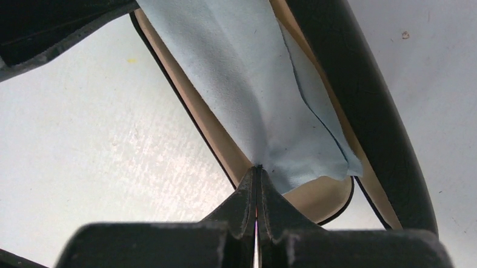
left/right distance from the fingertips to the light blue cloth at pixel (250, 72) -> 0.003 meters to the left.
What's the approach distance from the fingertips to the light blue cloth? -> 0.030 meters.
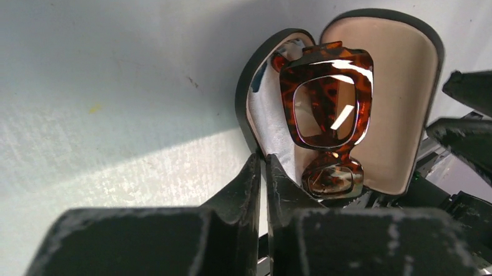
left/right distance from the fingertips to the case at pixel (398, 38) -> 0.065 meters to the right.
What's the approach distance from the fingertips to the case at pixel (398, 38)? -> 0.032 meters.
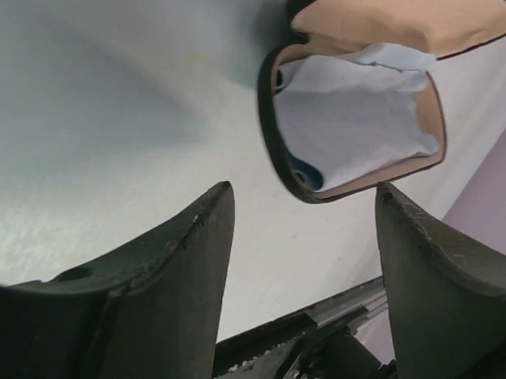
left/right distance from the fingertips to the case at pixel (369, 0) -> 0.024 meters to the right.
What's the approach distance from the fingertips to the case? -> 0.057 meters.
